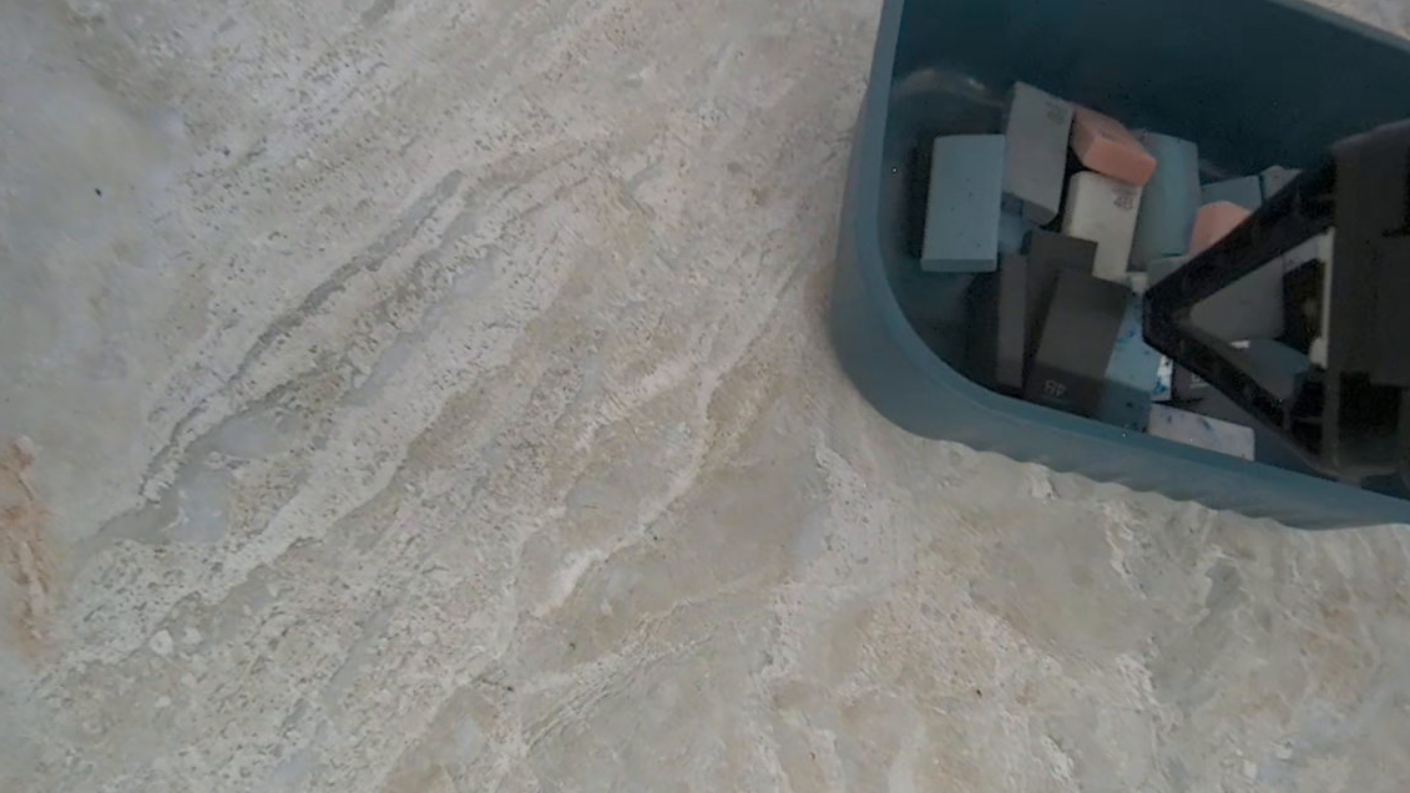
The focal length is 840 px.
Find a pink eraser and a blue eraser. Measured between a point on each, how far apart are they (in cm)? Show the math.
Pink eraser: at (1107, 148), depth ≈ 29.5 cm
Blue eraser: at (966, 158), depth ≈ 28.8 cm
Gap across the image ≈ 5.2 cm
Depth gap = 29.5 − 28.8 = 0.7 cm
Distance = √(gap across the image² + depth gap²) = √(5.2² + 0.7²) = 5.2 cm
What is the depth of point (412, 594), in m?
0.249
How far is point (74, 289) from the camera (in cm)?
24.8
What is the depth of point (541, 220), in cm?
28.2
